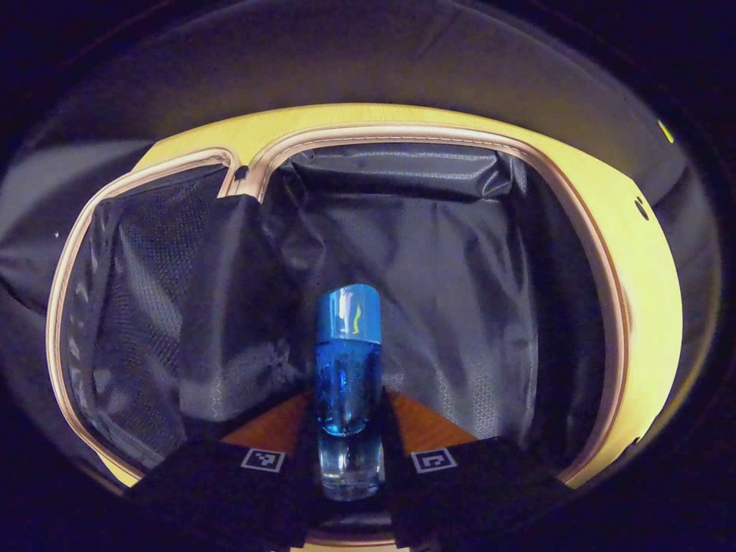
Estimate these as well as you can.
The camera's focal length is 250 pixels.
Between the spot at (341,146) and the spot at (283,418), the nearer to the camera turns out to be the spot at (283,418).
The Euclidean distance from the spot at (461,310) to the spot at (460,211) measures ten centimetres.
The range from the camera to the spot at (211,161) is eighteen centimetres.
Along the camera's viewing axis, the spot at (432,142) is sixteen centimetres out.
